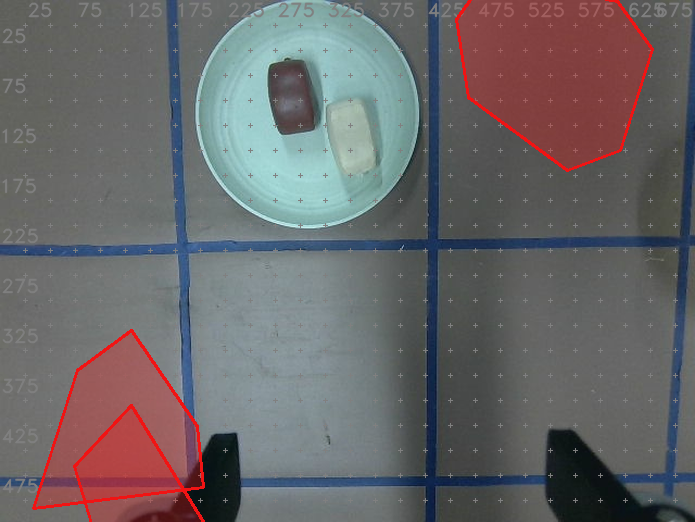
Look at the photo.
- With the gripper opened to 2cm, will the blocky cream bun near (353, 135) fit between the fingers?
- No
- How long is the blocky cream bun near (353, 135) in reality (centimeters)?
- 6.5cm
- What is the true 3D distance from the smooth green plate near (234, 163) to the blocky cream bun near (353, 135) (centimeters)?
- 12.0cm
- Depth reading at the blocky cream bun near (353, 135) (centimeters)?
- 43.2cm
